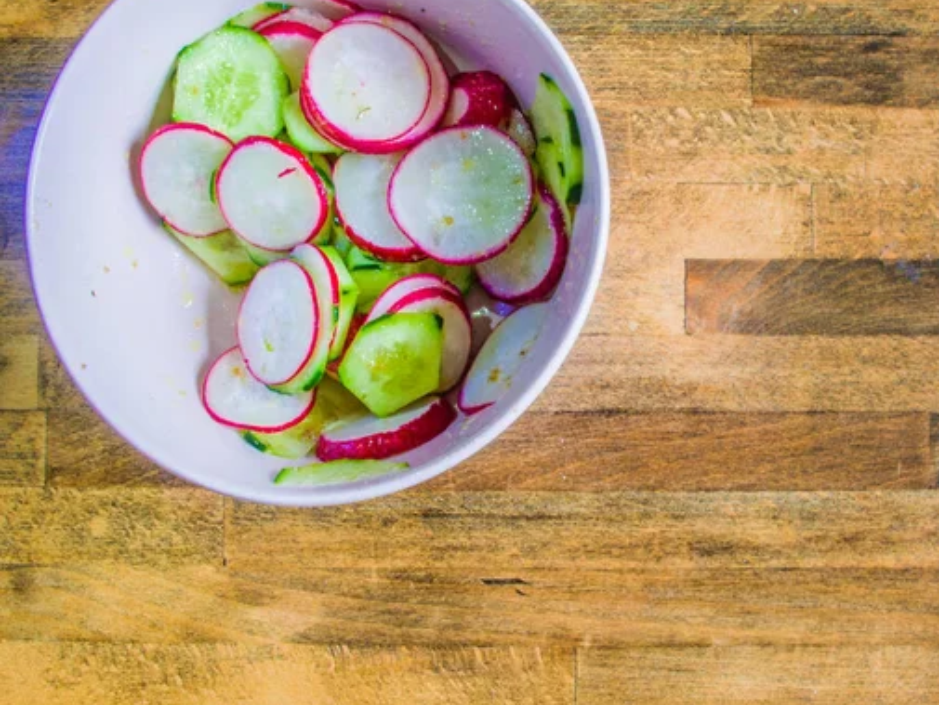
### 20 millimetres: is the radish slice near x=462, y=194 wider than that?
yes

### How long would the cucumber slice near x=558, y=144 be if I held it up to a ruler? Measure in millimetres. Roughly is fine. Just the number.
39

